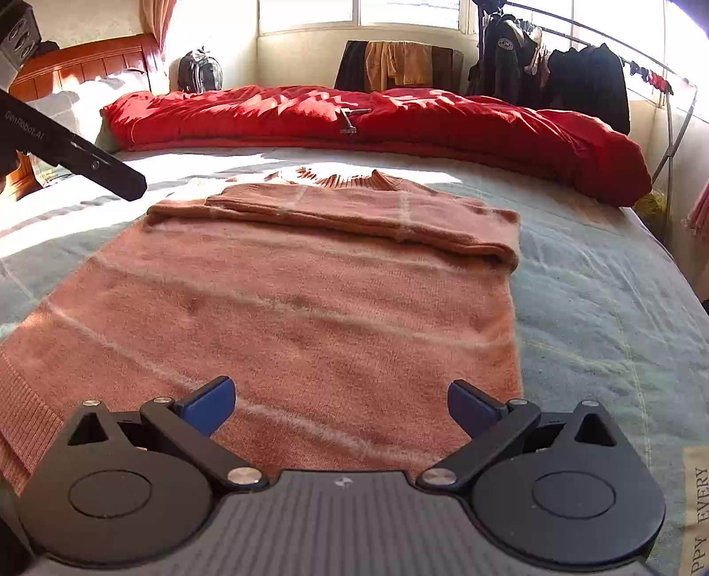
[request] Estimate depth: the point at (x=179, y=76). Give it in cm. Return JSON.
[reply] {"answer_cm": 139.4}
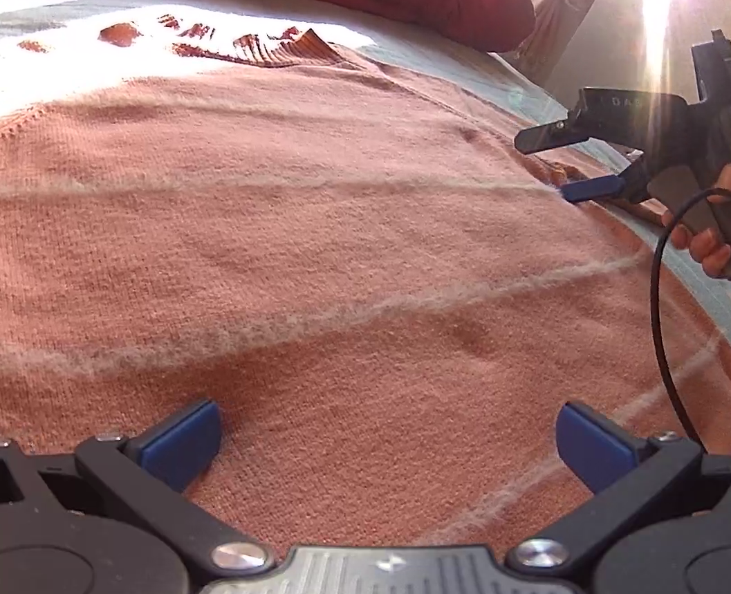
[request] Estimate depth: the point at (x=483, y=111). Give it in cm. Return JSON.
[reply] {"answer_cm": 48.8}
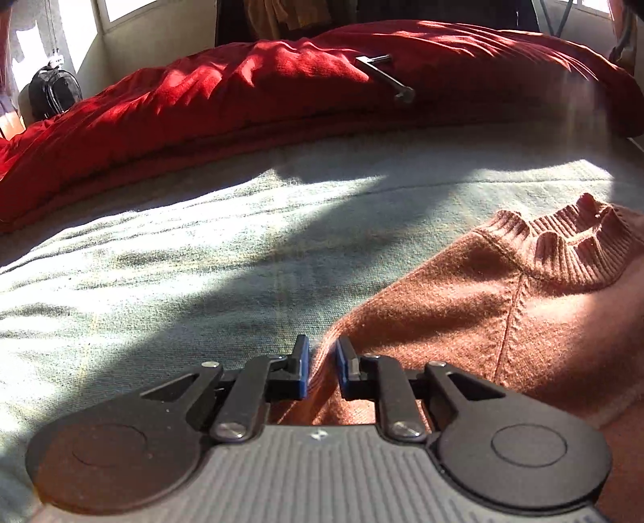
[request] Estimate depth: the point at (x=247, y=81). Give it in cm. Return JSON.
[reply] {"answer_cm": 33.5}
